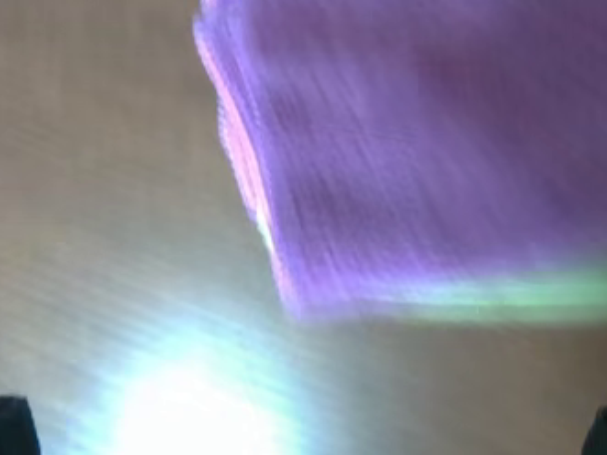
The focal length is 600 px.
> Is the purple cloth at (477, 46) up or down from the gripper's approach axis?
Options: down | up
up
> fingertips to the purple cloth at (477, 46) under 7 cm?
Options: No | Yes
No
